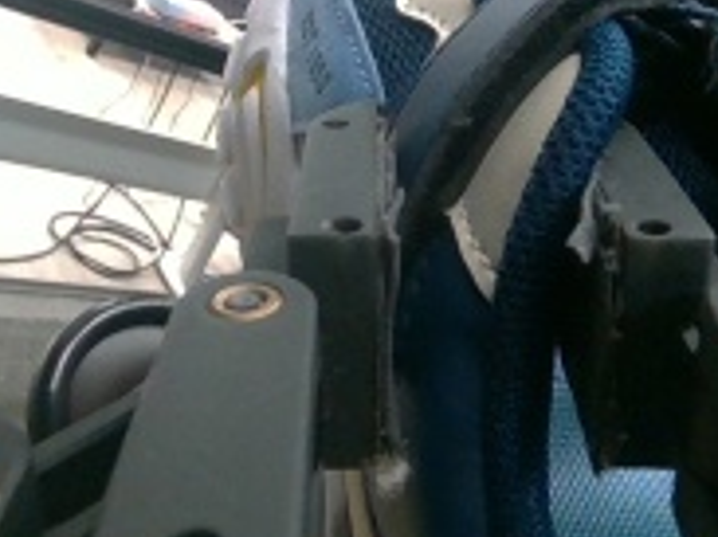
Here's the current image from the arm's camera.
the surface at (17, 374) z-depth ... 1678 millimeters.
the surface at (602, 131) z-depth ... 93 millimeters.
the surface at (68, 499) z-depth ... 73 millimeters.
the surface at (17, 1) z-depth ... 978 millimeters.
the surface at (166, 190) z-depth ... 2044 millimeters.
